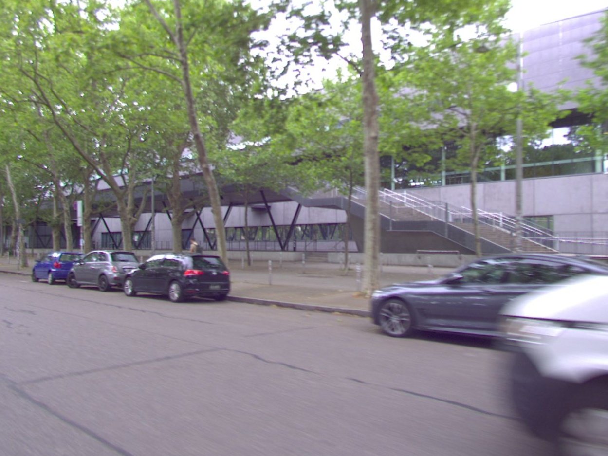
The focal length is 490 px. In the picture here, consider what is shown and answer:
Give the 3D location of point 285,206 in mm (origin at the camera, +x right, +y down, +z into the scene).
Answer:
(-1938, -2221, 52497)

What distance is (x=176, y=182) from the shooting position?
1298 inches

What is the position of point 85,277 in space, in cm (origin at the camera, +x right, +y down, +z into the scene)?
(-799, 175, 1806)

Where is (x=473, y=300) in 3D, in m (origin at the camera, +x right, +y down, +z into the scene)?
(2.63, 1.10, 7.40)

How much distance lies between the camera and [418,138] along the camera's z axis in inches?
762

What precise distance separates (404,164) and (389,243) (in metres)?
11.6

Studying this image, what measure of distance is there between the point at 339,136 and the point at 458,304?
13.8m

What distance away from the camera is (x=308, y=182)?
2859 cm

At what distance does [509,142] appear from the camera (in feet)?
70.9

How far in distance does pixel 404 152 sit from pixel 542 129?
23.4 ft

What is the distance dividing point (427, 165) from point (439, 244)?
28.7 feet

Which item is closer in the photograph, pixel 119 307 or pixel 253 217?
pixel 119 307

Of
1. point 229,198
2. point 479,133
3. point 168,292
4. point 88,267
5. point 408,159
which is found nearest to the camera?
point 168,292

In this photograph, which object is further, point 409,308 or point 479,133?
point 479,133

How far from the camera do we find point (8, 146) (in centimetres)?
2794

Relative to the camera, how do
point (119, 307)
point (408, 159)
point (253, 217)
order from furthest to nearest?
point (253, 217)
point (408, 159)
point (119, 307)

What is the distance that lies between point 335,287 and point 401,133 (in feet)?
21.7

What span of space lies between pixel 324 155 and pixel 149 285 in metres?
13.0

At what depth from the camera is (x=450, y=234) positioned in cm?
2600

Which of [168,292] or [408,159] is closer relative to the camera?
[168,292]

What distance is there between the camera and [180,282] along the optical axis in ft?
45.0

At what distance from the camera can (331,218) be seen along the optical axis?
157 ft

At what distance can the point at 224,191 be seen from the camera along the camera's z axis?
39900 millimetres
